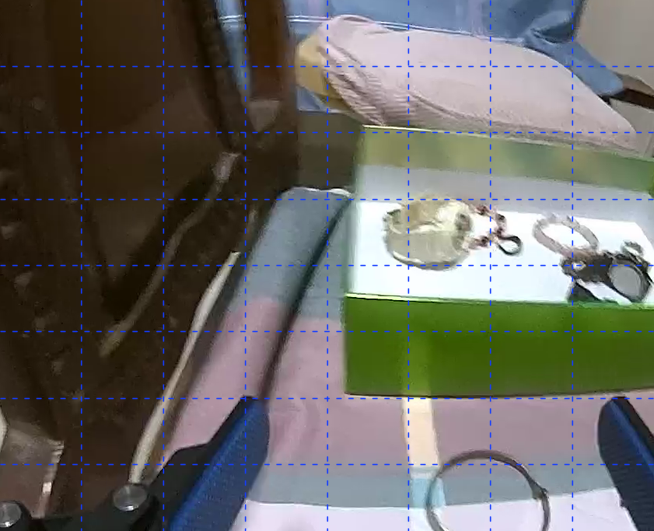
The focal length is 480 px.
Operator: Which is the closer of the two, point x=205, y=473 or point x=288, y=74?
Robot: point x=205, y=473
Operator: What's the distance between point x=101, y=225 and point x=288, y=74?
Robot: 0.231 meters
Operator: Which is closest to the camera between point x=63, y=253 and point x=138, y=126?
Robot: point x=63, y=253
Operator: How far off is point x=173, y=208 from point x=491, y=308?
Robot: 0.149 meters
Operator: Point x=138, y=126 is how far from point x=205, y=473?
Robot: 0.136 meters
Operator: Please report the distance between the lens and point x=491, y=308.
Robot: 0.206 meters
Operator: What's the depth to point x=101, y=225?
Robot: 0.152 meters
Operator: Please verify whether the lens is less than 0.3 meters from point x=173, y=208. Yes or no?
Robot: yes
